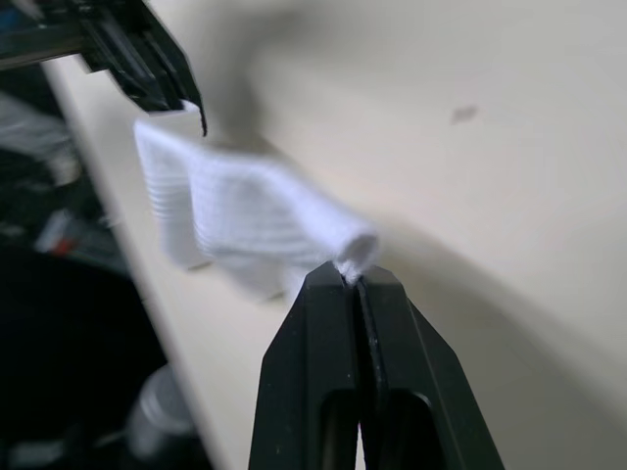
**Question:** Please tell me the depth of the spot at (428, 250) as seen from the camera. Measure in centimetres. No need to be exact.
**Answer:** It's about 14 centimetres away.

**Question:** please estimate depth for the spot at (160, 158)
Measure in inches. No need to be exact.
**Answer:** I'd say 6 inches.

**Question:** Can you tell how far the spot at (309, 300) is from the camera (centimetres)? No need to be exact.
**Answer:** Estimated at 7 centimetres.

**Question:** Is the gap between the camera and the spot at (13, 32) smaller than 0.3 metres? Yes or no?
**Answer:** Yes

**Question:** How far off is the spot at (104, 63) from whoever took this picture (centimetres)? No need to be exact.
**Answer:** Approximately 19 centimetres.

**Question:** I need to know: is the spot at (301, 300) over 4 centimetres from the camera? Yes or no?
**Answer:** Yes

